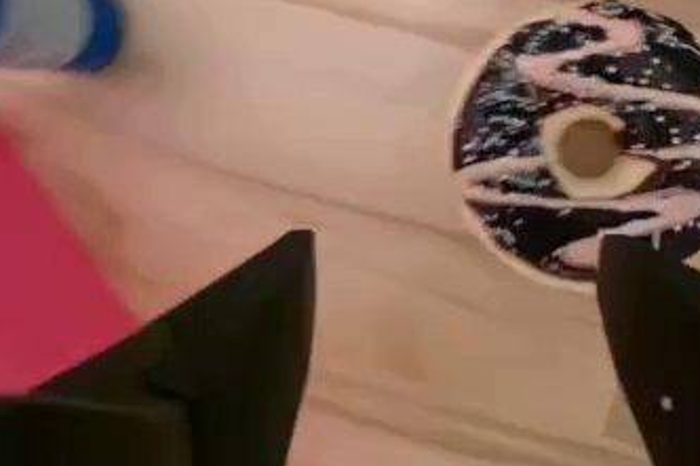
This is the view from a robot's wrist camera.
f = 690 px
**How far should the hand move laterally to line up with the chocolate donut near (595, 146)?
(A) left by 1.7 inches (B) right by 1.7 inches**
B

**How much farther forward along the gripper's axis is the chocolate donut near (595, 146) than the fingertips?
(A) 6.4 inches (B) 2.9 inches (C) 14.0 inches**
B

